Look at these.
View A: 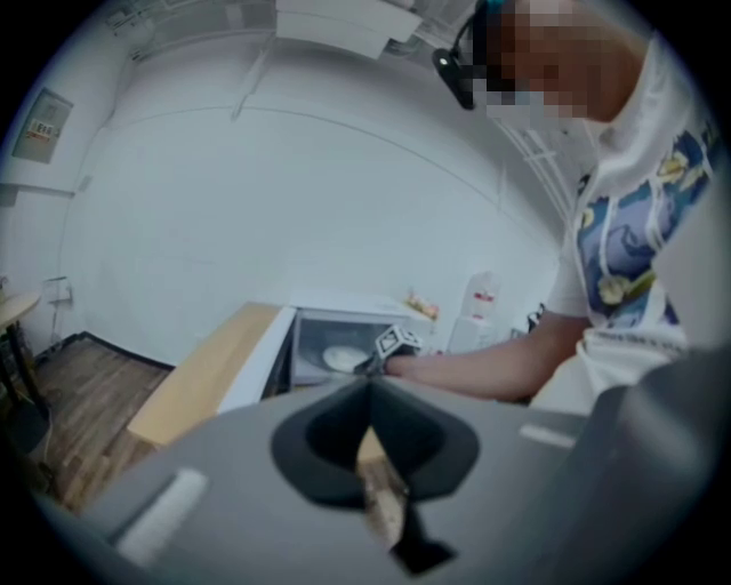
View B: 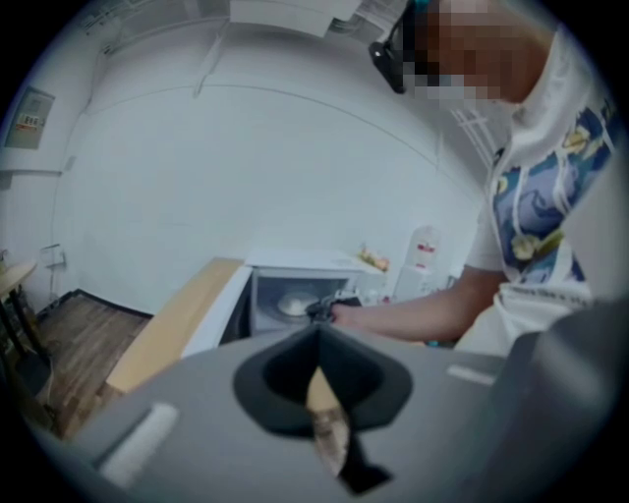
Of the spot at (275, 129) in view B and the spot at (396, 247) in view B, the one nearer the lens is the spot at (275, 129) in view B.
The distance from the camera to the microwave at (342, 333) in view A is 0.765 m.
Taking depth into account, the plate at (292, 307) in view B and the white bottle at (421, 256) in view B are 1.519 m apart.
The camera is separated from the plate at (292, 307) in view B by 0.497 m.
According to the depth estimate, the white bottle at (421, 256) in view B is 1.399 m from the camera.
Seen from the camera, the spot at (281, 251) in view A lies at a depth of 1.014 m.
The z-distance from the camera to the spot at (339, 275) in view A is 1.165 m.
